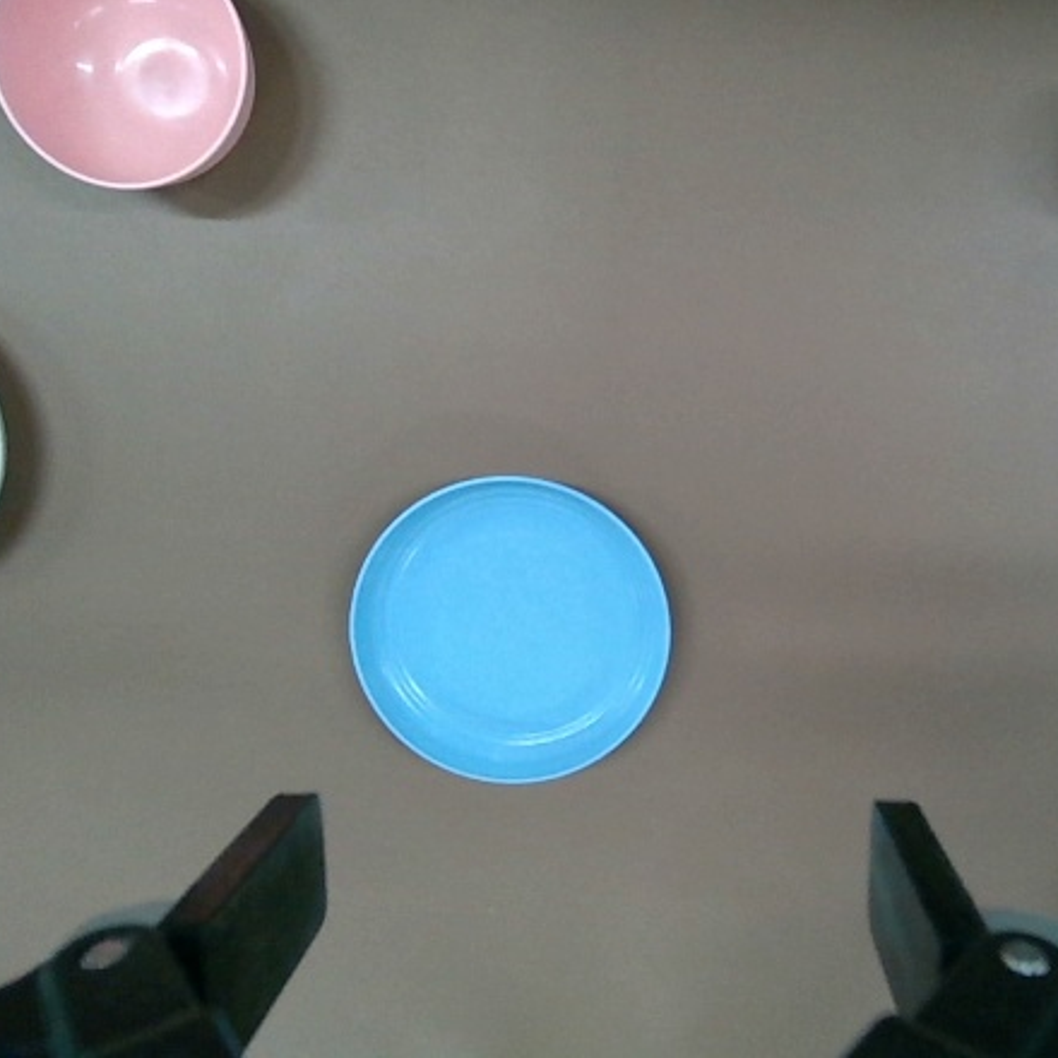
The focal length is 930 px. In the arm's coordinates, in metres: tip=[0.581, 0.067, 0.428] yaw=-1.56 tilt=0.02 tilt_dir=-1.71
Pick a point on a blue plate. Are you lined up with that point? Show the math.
Blue plate: pixel (508, 602)
Going straight down, the gripper lands at: (628, 498)
Offset right in the image ≈ -0.078 m
Offset up in the image ≈ -0.066 m
Image right, in the arm's axes = (cos(yaw), sin(yaw)) = (cos(-1.56), sin(-1.56)) = (0.011, -1.000)
Image up, in the arm's axes = (-sin(yaw), cos(yaw)) = (1.000, 0.011)
Move = offset right × image right + offset up × image up = -0.078 × (0.011, -1.000) + (-0.066) × (1.000, 0.011) = (-0.067, 0.077) m
Target = tip + move = (0.581, 0.067) + (-0.067, 0.077) = (0.514, 0.144) m
Distance to move = √((-0.067)² + 0.077²) = 0.102 m
Lined up (within 0.02 m)? 0.102 ≥ 0.02, so no
